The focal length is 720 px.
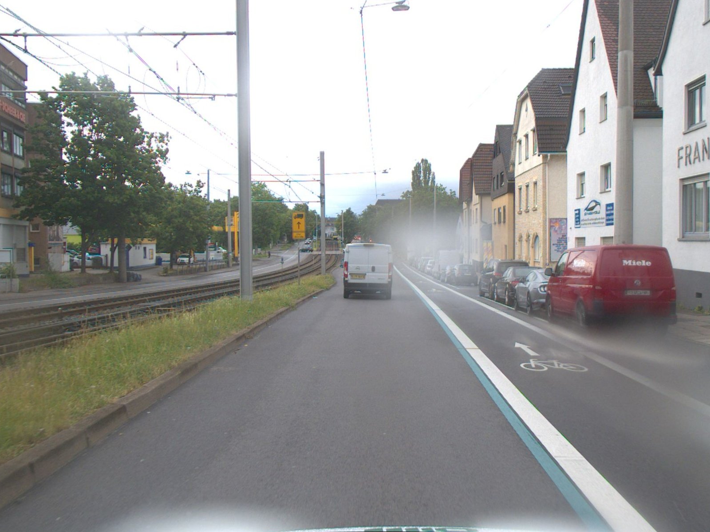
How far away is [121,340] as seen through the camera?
1065cm

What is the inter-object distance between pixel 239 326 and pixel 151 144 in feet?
164

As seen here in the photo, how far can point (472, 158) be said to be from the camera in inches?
3056

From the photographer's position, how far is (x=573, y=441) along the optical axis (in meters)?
6.20

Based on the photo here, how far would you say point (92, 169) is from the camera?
180 ft

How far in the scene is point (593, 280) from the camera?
1519 centimetres

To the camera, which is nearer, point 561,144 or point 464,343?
point 464,343

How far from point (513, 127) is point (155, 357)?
46115 mm

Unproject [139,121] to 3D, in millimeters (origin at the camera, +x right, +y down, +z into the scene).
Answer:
(-16594, -10607, 55855)

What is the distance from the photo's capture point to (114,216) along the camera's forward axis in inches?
2165

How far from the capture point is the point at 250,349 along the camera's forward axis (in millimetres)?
12457

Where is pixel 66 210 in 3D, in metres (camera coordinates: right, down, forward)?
(-20.68, -3.83, 52.35)

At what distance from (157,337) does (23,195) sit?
47.1 meters

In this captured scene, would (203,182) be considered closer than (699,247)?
No

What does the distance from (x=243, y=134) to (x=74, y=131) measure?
4271 centimetres

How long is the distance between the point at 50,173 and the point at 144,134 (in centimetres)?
799

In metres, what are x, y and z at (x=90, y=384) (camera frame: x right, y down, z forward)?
(-2.73, 1.17, 7.52)

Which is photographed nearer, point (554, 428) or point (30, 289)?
point (554, 428)

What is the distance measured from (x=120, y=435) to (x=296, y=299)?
60.8 ft

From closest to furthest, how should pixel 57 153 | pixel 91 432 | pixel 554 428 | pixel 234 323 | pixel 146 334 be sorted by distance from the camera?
pixel 91 432 < pixel 554 428 < pixel 146 334 < pixel 234 323 < pixel 57 153

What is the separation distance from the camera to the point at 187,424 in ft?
22.3

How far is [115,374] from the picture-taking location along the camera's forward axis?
8556 mm

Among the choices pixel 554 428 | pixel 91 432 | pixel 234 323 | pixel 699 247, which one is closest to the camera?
pixel 91 432
